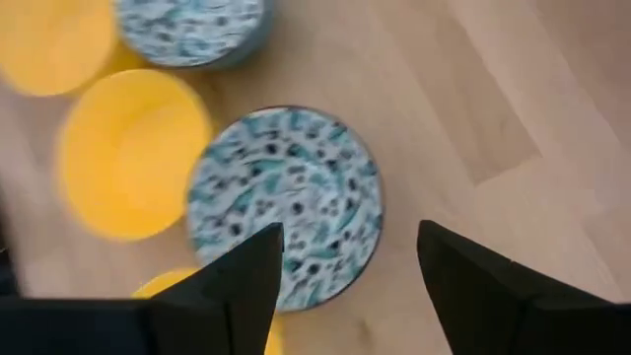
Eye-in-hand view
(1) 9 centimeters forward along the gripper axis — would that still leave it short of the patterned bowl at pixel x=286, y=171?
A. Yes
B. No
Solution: A
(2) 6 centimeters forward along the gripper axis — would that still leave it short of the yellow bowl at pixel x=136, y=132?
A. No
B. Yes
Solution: B
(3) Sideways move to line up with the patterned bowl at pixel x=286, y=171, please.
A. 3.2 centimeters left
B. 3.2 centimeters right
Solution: A
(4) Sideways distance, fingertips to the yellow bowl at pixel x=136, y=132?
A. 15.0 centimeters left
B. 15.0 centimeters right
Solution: A
